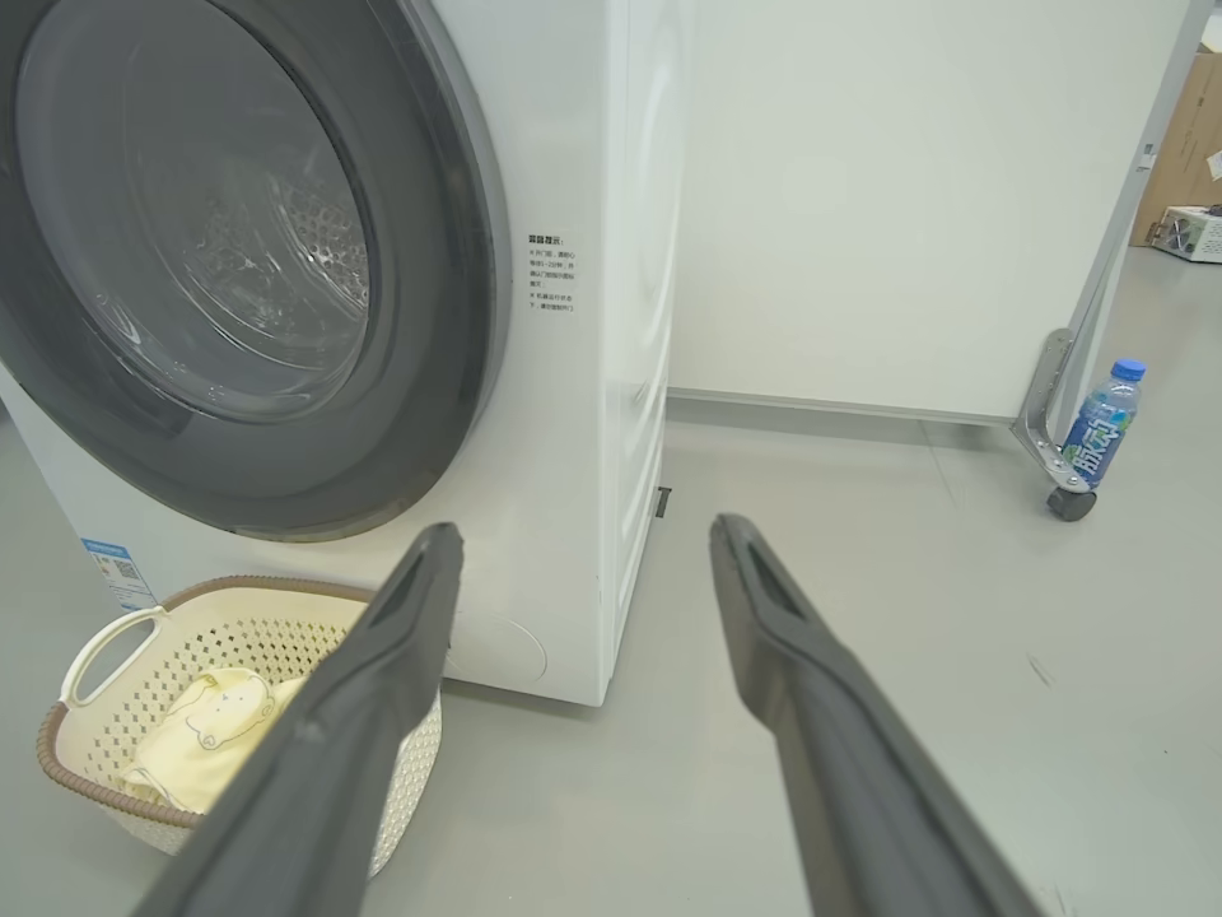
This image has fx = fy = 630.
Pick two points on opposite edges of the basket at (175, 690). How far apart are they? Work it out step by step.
True size ≈ 21.8 cm
Opposite edges: (91, 800), (264, 577)
Size in pixels = √((264 - 91)² + (800 - 577)²) = 282 px
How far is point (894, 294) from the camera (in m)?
0.955
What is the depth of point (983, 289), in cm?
92.6
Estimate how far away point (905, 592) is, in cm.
77.0
